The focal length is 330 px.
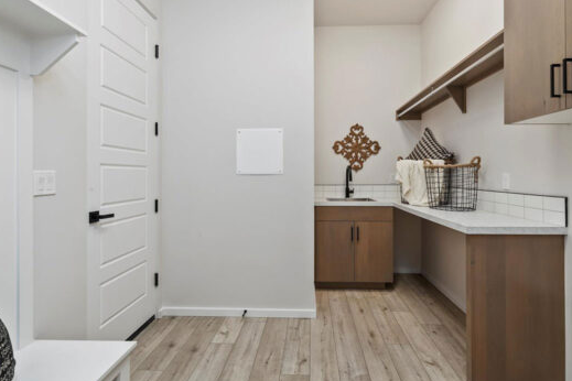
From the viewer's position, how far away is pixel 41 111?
5.04ft

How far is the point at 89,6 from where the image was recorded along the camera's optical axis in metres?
1.88

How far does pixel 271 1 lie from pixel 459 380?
9.54 feet

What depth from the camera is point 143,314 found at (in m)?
2.50

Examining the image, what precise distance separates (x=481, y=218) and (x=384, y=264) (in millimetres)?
1452

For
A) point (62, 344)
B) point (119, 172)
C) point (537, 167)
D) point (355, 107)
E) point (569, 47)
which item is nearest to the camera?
point (569, 47)

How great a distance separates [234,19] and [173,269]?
2110 millimetres

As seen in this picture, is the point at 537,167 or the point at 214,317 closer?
the point at 537,167

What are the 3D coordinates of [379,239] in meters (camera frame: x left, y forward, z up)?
(-0.93, 3.21, -0.48)

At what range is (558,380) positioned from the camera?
160 cm

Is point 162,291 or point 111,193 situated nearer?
point 111,193

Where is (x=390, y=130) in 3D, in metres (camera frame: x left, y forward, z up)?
(-1.23, 3.79, 0.71)

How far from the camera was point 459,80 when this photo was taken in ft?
8.23

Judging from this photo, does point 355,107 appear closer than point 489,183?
No

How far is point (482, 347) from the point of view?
163 cm

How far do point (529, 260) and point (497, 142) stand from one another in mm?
939

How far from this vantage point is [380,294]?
3.15 meters

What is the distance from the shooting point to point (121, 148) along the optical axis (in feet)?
7.20

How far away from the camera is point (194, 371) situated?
1.93 m

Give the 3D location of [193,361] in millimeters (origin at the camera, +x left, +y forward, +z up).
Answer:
(558, 2038, -1039)

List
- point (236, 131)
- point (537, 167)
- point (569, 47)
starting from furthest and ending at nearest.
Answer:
1. point (236, 131)
2. point (537, 167)
3. point (569, 47)

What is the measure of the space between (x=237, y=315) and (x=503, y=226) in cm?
202

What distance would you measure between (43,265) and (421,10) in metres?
3.90
